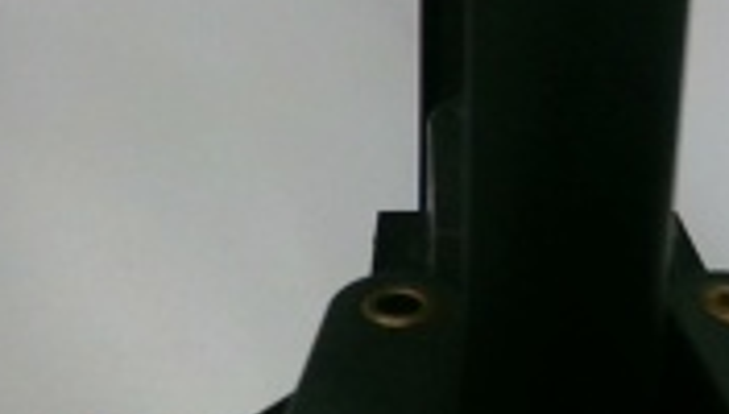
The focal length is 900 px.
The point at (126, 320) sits 22.7 centimeters from the camera.
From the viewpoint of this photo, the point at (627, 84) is 5.2 centimeters away.
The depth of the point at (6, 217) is 25.0 centimeters.
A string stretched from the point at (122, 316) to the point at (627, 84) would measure 19.4 centimeters.
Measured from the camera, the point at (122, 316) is 22.8 centimeters away.
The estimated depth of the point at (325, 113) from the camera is 28.6 centimeters.
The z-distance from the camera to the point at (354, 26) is 32.2 centimeters.
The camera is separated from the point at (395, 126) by 28.3 centimeters.
